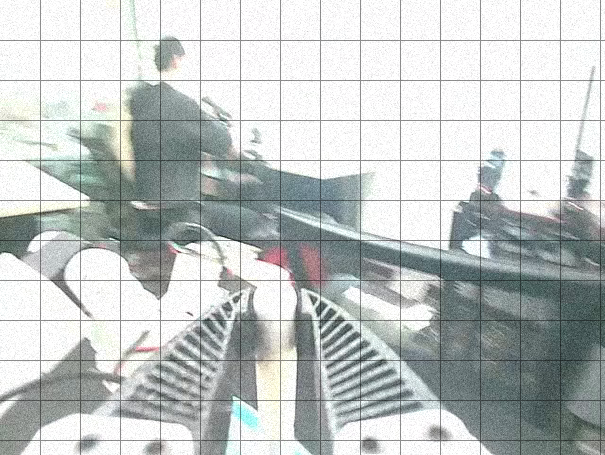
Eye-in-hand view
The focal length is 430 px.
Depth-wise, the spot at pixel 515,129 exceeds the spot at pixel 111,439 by 1.78 m.
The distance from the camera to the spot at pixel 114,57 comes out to 2.86 m.
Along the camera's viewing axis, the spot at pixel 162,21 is 2.96 m out.
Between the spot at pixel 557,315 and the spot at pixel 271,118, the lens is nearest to the spot at pixel 557,315.
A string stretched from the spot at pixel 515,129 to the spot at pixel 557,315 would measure 1.55 m.
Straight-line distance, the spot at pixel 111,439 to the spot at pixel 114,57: 3.23 m.
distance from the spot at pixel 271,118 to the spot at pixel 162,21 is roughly 1.00 m
